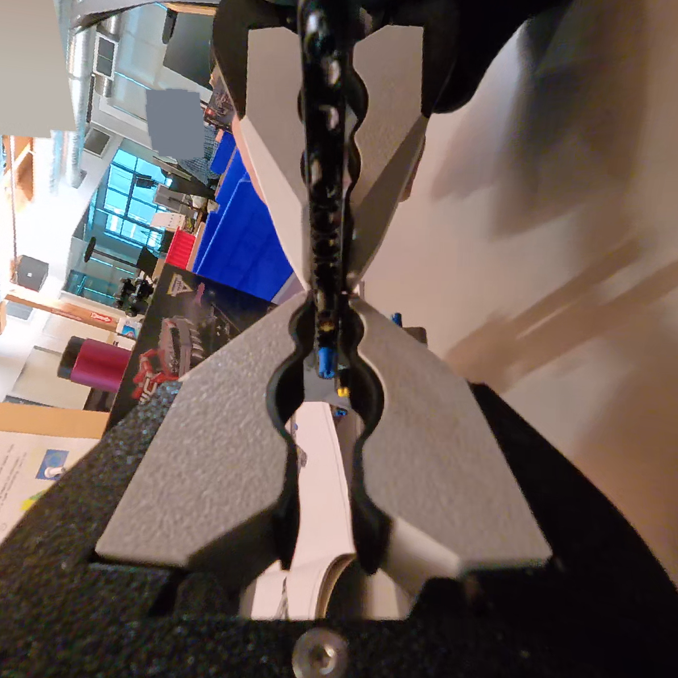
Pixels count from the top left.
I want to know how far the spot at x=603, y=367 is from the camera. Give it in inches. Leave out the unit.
6.1
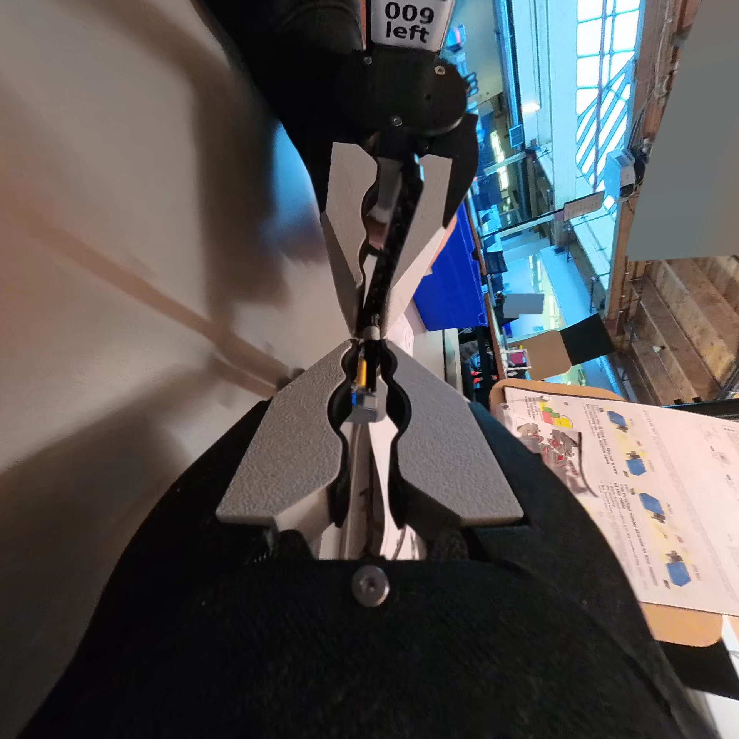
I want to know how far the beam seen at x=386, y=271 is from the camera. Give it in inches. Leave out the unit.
5.6
